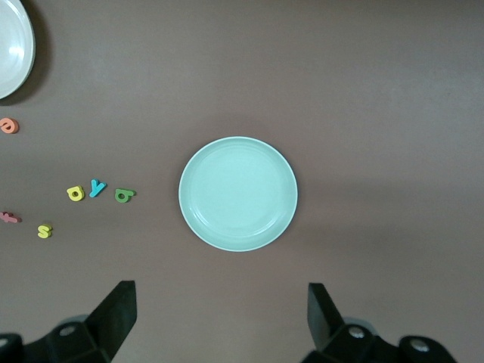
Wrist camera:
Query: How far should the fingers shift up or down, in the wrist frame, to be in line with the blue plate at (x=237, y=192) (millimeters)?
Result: 2 millimeters up
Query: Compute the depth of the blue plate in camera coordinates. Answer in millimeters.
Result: 512 millimeters
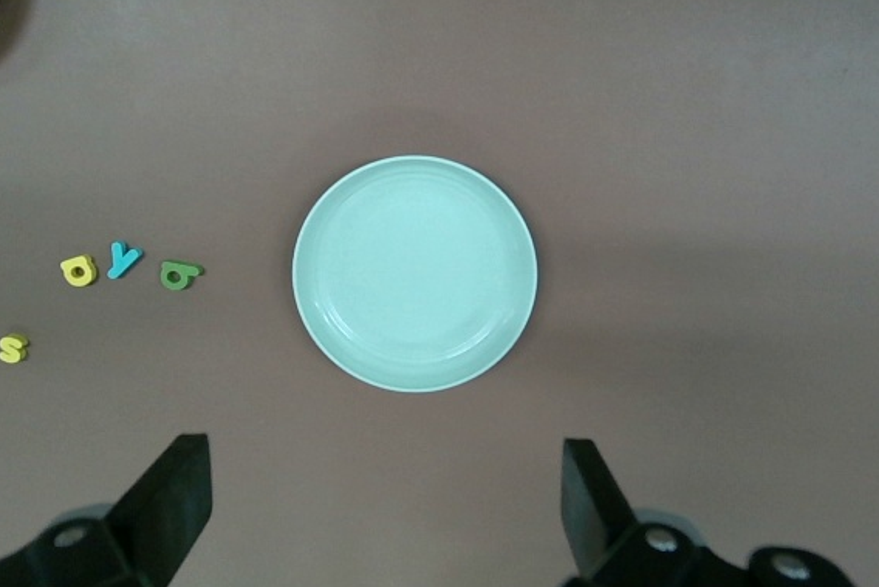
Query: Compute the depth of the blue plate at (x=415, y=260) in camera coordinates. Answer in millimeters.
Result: 507 millimeters
